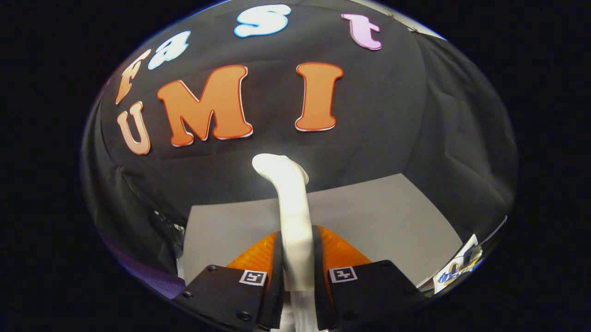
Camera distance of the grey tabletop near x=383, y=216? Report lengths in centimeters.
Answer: Maybe 24.8cm.
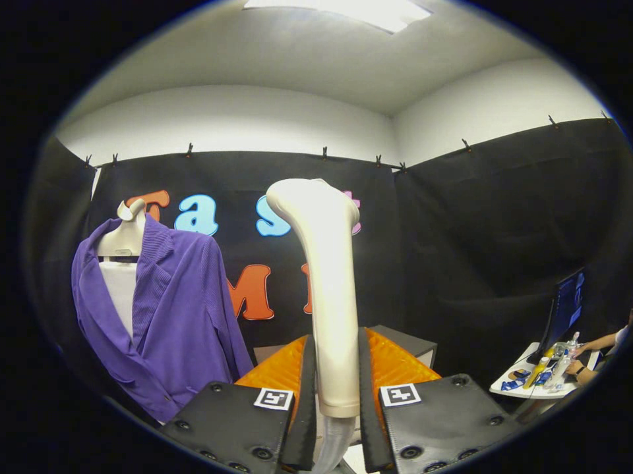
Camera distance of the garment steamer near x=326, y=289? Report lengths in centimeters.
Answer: Maybe 13.2cm.
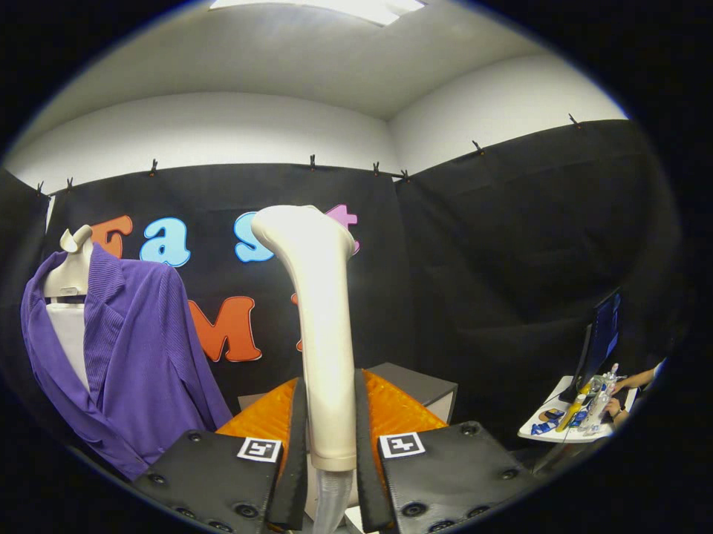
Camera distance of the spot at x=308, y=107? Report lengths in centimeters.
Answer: Maybe 197.7cm.
